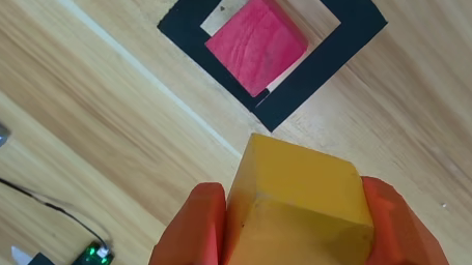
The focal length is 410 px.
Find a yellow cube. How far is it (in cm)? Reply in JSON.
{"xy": [299, 221], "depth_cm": 11.8}
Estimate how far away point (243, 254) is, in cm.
12.4
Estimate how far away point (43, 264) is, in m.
0.36
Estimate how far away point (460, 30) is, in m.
0.24
